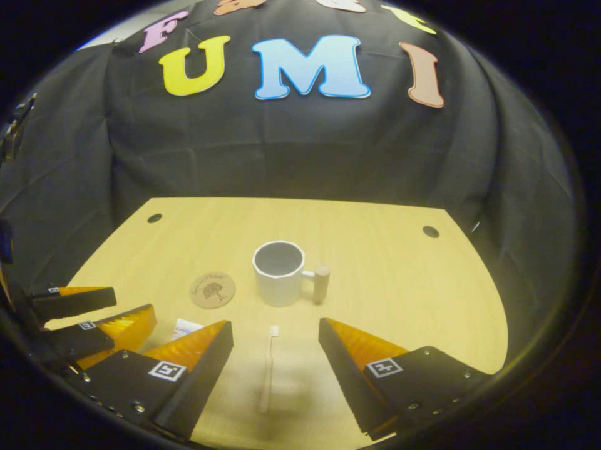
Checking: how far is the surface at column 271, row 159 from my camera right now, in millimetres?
647 millimetres
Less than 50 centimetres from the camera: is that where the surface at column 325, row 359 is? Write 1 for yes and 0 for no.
1
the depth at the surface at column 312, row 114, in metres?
0.536 metres
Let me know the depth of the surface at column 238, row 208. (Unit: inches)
21.6 inches
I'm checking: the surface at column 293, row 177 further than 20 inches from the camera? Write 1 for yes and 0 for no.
1
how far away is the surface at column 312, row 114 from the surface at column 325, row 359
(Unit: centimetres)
65.4 centimetres
